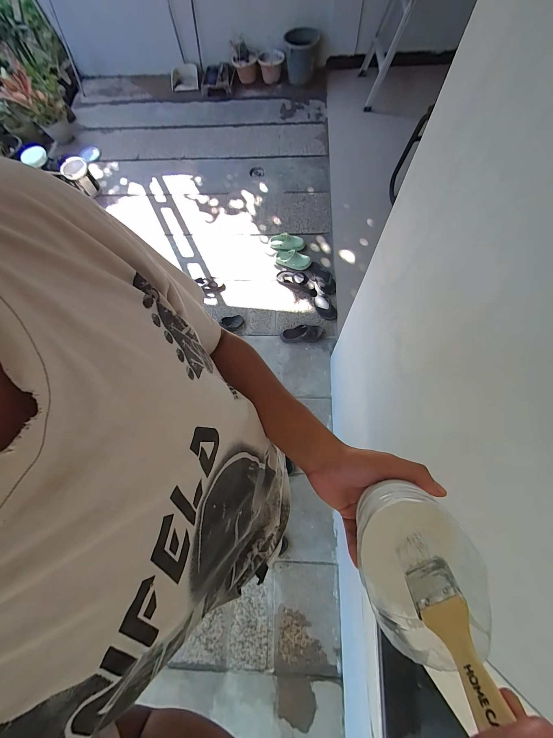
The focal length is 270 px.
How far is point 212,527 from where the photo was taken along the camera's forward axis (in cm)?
23.6

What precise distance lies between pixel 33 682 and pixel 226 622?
153.7cm

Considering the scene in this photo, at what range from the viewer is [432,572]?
0.646 feet

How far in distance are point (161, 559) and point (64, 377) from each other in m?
0.14

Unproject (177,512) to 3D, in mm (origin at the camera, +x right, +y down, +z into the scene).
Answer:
(-73, 105, 199)

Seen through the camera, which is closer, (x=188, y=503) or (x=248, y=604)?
(x=188, y=503)

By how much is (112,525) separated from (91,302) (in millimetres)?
139

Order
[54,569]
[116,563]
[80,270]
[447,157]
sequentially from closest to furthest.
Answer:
[54,569] < [116,563] < [80,270] < [447,157]

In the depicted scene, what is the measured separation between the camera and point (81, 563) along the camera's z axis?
14.1 centimetres

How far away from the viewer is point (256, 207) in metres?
2.11

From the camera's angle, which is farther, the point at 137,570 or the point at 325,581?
the point at 325,581

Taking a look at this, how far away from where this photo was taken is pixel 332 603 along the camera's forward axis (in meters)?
1.27

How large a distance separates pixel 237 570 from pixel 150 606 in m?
0.16

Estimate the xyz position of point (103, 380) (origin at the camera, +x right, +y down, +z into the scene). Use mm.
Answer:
(-107, 7, 167)

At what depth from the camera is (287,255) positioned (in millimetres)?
1902

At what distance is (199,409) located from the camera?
0.735ft

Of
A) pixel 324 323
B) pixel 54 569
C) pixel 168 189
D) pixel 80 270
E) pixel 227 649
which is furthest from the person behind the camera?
pixel 168 189

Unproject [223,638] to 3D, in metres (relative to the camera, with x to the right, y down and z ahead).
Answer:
(-0.246, 1.236, 1.240)

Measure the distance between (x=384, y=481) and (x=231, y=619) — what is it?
147.5 centimetres

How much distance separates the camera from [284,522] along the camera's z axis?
1.683 ft

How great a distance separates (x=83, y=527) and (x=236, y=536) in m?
0.17

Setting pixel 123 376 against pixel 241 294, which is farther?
pixel 241 294

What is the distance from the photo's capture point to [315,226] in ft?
6.64
